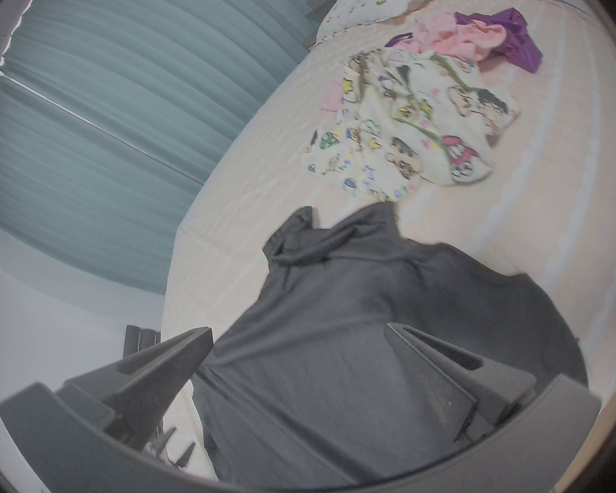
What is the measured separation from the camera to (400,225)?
208 mm

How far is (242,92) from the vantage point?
1.04 meters

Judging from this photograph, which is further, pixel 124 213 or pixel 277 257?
pixel 124 213

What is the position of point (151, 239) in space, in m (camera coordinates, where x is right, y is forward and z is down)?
(-1.524, 1.485, -0.052)

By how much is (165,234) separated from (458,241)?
2.05 m

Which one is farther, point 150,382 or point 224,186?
point 224,186

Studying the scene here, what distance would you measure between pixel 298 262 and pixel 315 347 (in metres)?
0.11

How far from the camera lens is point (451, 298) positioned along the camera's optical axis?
147 millimetres

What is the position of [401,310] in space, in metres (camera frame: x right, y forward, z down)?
(0.091, 0.170, 0.062)

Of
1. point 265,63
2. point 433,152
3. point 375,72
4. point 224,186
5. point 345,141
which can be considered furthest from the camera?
point 265,63

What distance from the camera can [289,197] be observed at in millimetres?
368

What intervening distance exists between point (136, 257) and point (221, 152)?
1.44 meters

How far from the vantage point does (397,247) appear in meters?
0.18

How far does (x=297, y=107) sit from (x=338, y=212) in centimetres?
48.3

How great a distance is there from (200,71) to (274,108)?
80.0 centimetres

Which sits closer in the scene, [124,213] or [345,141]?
[345,141]

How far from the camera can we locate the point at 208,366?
338 millimetres

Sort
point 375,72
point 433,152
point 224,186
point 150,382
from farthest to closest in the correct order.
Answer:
1. point 224,186
2. point 375,72
3. point 433,152
4. point 150,382

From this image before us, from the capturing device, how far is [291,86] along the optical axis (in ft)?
2.21

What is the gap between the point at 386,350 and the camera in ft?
0.56

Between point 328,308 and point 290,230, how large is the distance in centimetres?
11.4

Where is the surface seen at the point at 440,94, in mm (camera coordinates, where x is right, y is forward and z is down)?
(124, 120, -135)

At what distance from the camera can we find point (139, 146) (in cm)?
94.7
